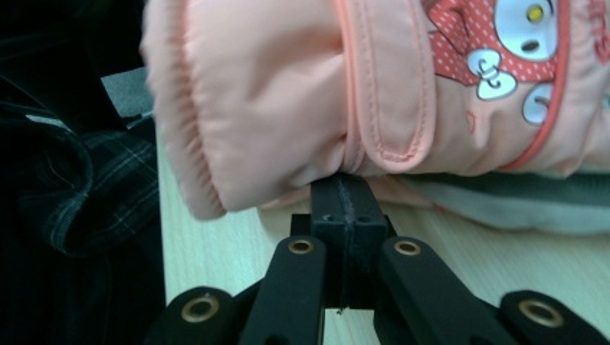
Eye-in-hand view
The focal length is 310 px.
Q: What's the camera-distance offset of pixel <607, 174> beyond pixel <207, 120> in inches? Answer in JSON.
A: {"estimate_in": 2.1}
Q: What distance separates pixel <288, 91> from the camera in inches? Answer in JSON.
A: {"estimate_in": 3.2}
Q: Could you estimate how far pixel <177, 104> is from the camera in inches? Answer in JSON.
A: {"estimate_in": 3.3}
